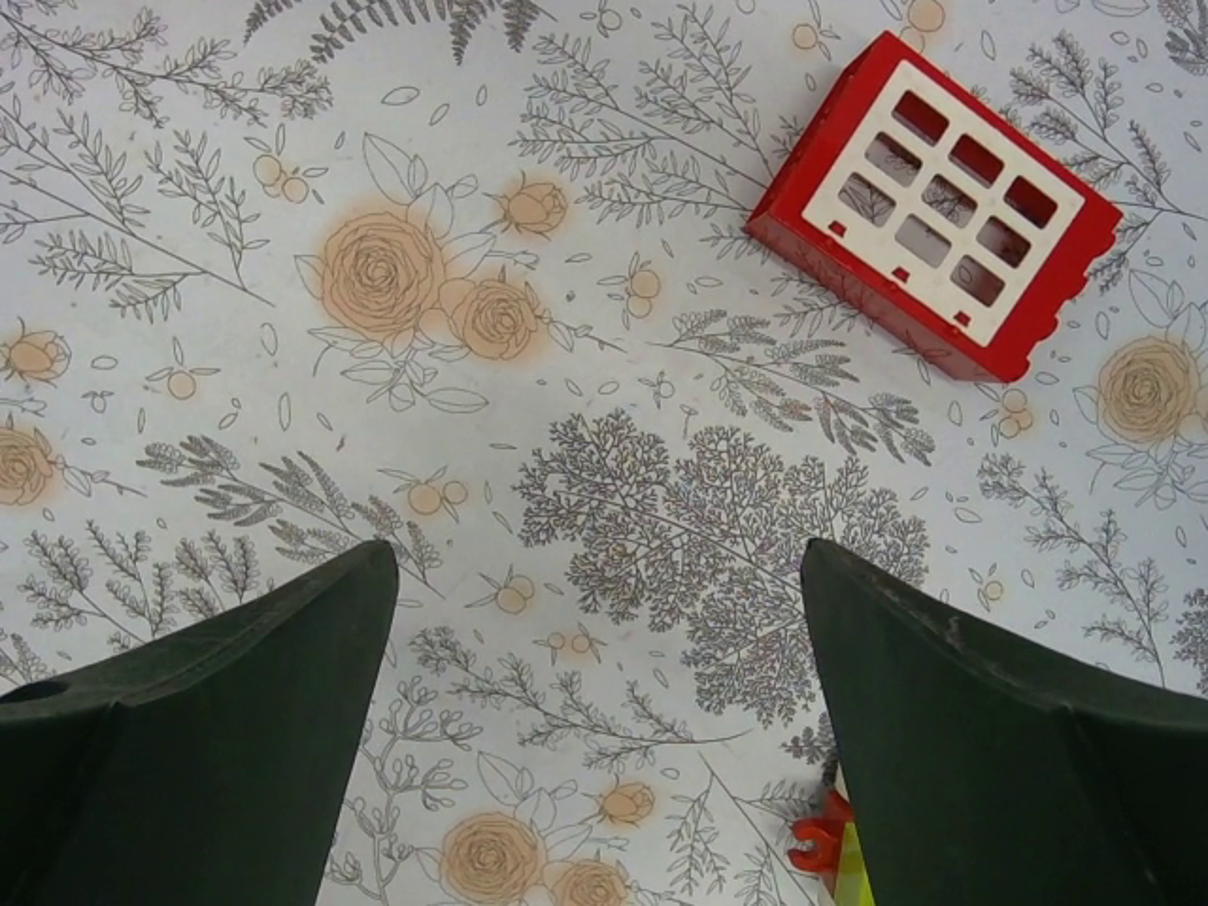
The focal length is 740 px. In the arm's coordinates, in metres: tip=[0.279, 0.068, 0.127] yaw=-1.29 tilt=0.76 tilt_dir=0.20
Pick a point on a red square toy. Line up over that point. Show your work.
Red square toy: at (912, 199)
Going straight down, the gripper lands at: (578, 478)
Offset right in the picture: about 0.101 m
Offset up in the picture: about 0.090 m
Picture right, in the arm's axes = (cos(yaw), sin(yaw)) = (cos(-1.29), sin(-1.29)) = (0.277, -0.961)
Picture up, in the arm's axes = (-sin(yaw), cos(yaw)) = (0.961, 0.277)
Move = offset right * picture right + offset up * picture up = 0.101 * (0.277, -0.961) + 0.090 * (0.961, 0.277) = (0.114, -0.072) m
Target = tip + move = (0.279, 0.068) + (0.114, -0.072) = (0.393, -0.004) m
Length of the move = sqrt(0.114^2 + (-0.072)^2) = 0.135 m
Lined up before moving (within 0.02 m)? 0.135 >= 0.02, so no
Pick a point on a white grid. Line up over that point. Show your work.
White grid: at (871, 240)
Going straight down, the gripper lands at: (578, 478)
Offset right in the picture: about 0.089 m
Offset up in the picture: about 0.077 m
Picture right, in the arm's axes = (cos(yaw), sin(yaw)) = (cos(-1.29), sin(-1.29)) = (0.277, -0.961)
Picture up, in the arm's axes = (-sin(yaw), cos(yaw)) = (0.961, 0.277)
Move = offset right * picture right + offset up * picture up = 0.089 * (0.277, -0.961) + 0.077 * (0.961, 0.277) = (0.099, -0.064) m
Target = tip + move = (0.279, 0.068) + (0.099, -0.064) = (0.378, 0.004) m
Length of the move = sqrt(0.099^2 + (-0.064)^2) = 0.118 m
Lined up before moving (within 0.02 m)? 0.118 >= 0.02, so no
